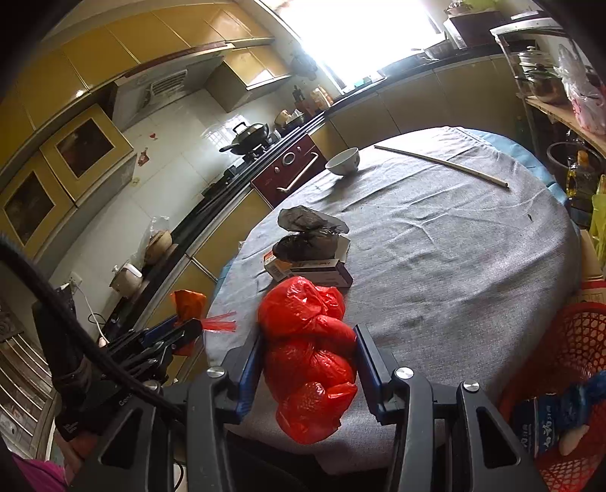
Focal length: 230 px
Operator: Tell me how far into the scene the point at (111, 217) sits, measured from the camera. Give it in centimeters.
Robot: around 92.7 centimeters
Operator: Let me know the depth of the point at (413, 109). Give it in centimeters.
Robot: around 113.9 centimeters
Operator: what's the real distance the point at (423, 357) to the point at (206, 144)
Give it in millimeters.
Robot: around 1735 millimeters
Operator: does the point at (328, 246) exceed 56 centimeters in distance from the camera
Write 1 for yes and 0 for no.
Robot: 0
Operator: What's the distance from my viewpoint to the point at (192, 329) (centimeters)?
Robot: around 19.8 centimeters
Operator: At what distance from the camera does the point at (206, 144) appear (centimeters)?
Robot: around 138.1 centimeters
